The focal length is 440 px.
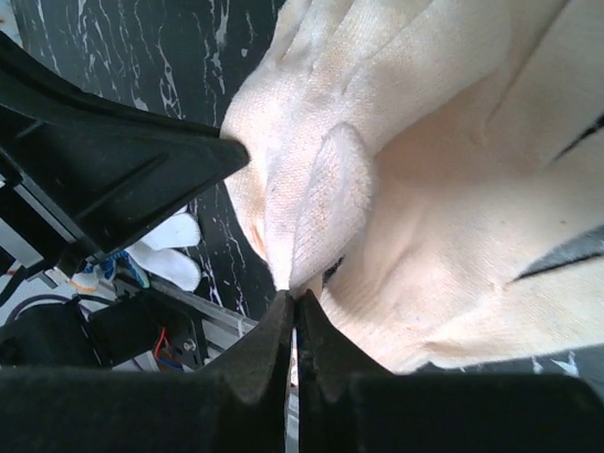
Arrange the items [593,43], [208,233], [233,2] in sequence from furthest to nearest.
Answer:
[208,233]
[233,2]
[593,43]

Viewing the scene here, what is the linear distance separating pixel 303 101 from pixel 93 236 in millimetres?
110

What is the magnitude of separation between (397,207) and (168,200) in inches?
4.20

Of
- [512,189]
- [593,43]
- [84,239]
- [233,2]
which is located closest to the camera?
[593,43]

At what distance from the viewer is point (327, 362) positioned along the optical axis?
0.269 feet

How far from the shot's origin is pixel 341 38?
16.5cm

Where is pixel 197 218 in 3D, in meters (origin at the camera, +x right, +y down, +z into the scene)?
(-0.088, -0.007, 0.369)

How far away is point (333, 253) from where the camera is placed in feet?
0.438

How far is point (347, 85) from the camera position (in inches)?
6.16

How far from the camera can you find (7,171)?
6.75 inches

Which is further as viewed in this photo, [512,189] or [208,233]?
[208,233]

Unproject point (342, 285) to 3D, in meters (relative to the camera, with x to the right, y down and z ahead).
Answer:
(0.017, 0.025, 0.184)

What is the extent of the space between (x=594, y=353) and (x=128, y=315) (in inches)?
16.19

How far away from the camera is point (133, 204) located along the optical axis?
0.672 ft

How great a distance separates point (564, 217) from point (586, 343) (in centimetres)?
5.0

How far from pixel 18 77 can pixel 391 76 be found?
150 millimetres

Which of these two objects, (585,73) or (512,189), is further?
(512,189)

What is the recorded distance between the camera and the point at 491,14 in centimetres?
14.5

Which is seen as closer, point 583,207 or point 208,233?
point 583,207

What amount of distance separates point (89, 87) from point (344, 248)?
0.435 meters

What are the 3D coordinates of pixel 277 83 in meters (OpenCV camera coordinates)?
(-0.010, -0.060, 0.184)

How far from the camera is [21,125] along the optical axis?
179mm

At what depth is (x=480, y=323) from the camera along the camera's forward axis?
18.7 cm
